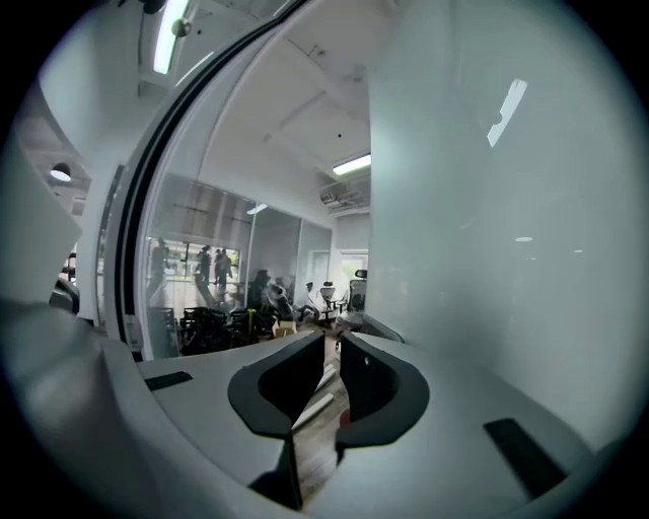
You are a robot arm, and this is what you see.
Which has more distance from the camera: the surface at 231,176 or the surface at 306,249?
The surface at 306,249.
Based on this photo, what's the distance between the surface at 231,176 and the surface at 270,137?
1.21m.
Depth to the surface at 270,137, please.
2.58m.
Can you estimate how far the surface at 294,120 is from the surface at 209,215?
2.22m.
